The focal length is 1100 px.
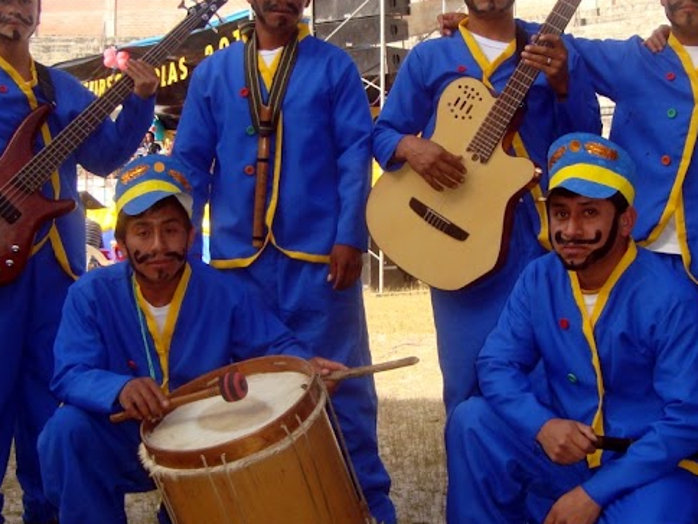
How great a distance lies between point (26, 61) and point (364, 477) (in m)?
2.39

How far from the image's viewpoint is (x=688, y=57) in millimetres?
4065

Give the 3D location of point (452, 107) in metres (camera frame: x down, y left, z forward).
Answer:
(-0.62, -0.41, 4.34)

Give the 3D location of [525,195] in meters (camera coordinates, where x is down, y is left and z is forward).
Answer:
(-0.26, -0.70, 4.32)

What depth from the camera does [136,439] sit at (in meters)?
4.05

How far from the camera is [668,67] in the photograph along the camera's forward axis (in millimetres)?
4061

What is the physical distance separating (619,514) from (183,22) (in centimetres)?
309

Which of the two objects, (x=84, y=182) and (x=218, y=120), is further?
(x=84, y=182)

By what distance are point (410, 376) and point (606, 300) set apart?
5.69m

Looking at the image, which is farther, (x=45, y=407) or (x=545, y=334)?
(x=45, y=407)

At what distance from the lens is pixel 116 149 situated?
5139mm

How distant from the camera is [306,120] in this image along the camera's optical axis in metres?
4.46

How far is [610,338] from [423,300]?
10.0 meters

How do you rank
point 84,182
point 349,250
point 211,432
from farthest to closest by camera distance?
point 84,182
point 349,250
point 211,432

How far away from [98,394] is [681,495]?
1934 mm

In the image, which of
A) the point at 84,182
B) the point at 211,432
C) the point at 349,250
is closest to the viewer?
the point at 211,432

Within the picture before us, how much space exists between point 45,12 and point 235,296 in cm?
4257

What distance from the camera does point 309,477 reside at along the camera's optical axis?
335cm

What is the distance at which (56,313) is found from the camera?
4.89m

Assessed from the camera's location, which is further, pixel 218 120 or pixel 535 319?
pixel 218 120

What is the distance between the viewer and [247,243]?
4475 millimetres

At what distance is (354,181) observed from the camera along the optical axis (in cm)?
444

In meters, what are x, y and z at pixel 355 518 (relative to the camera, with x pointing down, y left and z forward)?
(0.82, -0.02, 3.56)
